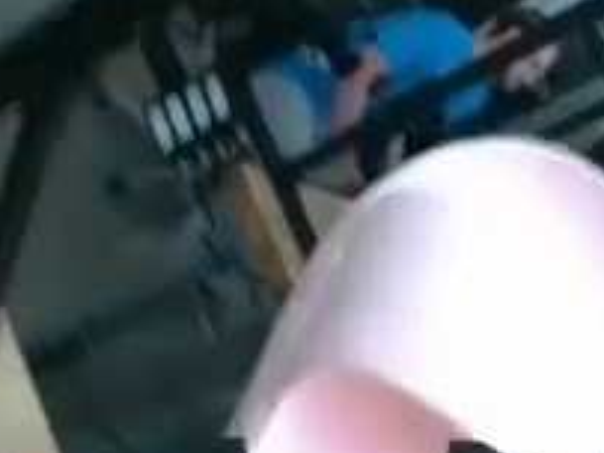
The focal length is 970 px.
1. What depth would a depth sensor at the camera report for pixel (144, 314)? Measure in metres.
Roughly 2.25 m.
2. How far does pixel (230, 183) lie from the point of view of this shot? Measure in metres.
It's roughly 1.74 m from the lens.
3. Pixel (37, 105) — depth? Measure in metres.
Roughly 0.66 m.
